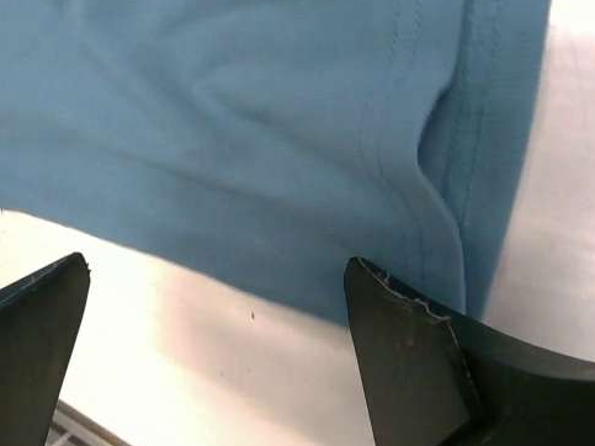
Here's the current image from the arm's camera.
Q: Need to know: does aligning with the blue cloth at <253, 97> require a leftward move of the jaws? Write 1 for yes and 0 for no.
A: 0
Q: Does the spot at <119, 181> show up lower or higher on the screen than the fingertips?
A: higher
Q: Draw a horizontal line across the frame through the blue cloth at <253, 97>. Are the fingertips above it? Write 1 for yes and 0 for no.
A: 0
